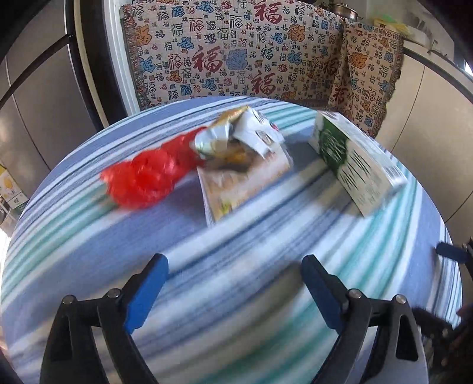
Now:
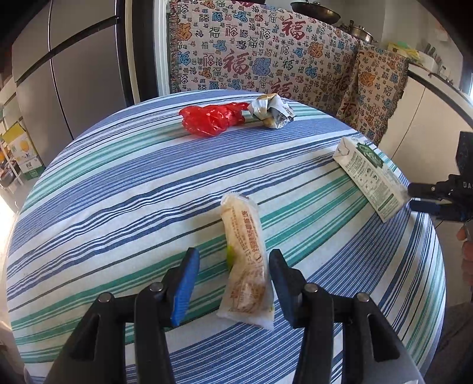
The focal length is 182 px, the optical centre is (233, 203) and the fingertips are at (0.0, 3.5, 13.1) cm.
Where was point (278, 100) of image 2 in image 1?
[248, 119]
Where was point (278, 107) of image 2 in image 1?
[247, 135]
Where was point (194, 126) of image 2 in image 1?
[122, 197]
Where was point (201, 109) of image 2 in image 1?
[128, 167]
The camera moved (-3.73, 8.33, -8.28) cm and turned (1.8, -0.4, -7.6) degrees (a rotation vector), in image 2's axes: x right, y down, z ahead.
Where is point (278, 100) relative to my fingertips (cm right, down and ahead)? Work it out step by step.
Match in image 1: (248, 119)
Lens distortion: too large to triangulate
Estimated depth: about 21.9 cm
Right of the camera: about 6.2 cm
Down from the camera: about -14.4 cm
Offset = (right, down, depth) - fingertips = (6.2, -14.4, 21.9) - (0.0, 3.5, 13.1) = (6.2, -17.9, 8.8) cm
Between the fingers? no
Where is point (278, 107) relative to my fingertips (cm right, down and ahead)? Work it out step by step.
Match in image 1: (247, 135)
Lens distortion: too large to triangulate
Estimated depth: about 21.2 cm
Right of the camera: about 6.0 cm
Down from the camera: about -12.8 cm
Offset = (right, down, depth) - fingertips = (6.0, -12.8, 21.2) - (0.0, 3.5, 13.1) = (6.0, -16.3, 8.1) cm
Between the fingers? no
